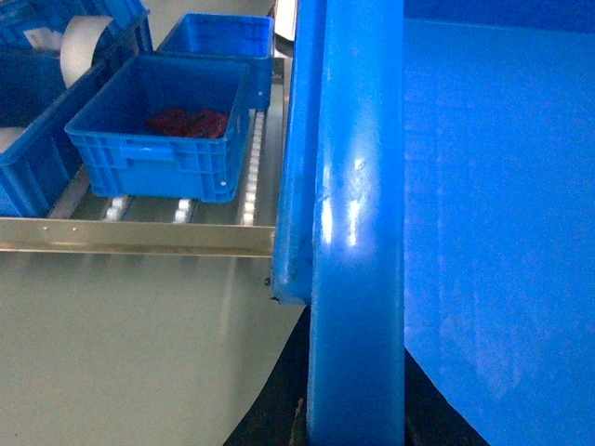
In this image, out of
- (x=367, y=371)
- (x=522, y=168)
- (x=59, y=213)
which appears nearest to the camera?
(x=367, y=371)

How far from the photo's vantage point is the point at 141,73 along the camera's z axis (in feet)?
3.399

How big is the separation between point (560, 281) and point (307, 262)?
223mm

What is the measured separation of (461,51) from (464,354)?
0.663 feet

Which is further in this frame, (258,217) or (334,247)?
(258,217)

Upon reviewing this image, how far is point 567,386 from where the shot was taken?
0.717 feet

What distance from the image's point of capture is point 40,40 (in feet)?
3.410

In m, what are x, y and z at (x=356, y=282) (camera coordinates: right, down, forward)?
(0.009, 0.009, 0.066)

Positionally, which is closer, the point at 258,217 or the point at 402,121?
the point at 402,121

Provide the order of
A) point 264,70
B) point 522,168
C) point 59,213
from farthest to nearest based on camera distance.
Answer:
point 264,70, point 59,213, point 522,168

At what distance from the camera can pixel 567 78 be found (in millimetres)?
263

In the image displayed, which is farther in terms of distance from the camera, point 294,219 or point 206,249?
point 206,249

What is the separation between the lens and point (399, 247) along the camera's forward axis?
0.068 metres

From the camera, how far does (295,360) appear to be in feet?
0.233

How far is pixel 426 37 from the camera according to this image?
0.258m

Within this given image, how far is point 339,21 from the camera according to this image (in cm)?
7.6

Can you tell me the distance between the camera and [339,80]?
0.240 feet

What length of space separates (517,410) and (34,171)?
874 millimetres

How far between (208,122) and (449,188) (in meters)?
0.904

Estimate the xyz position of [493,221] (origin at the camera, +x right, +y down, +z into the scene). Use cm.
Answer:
(12.0, -0.7, 24.0)

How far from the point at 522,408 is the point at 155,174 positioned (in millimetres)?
765

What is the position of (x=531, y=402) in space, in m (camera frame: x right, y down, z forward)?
(0.130, 0.099, 0.215)
